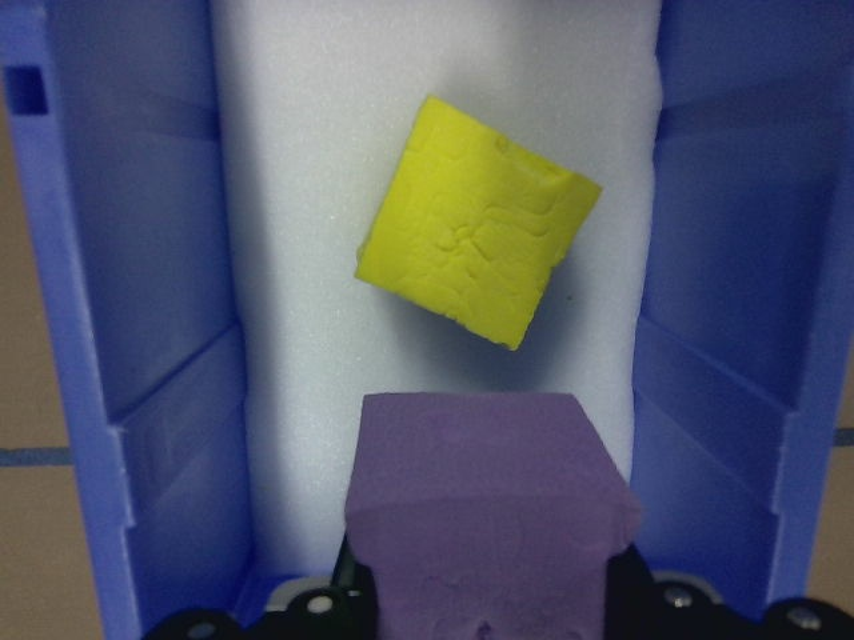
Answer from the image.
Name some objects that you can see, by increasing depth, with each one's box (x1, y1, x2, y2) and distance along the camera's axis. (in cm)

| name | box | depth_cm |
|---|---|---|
| blue plastic bin | [0, 0, 854, 640] | 18.5 |
| yellow foam block | [356, 96, 600, 349] | 19.3 |
| white foam sheet | [214, 0, 661, 573] | 23.9 |

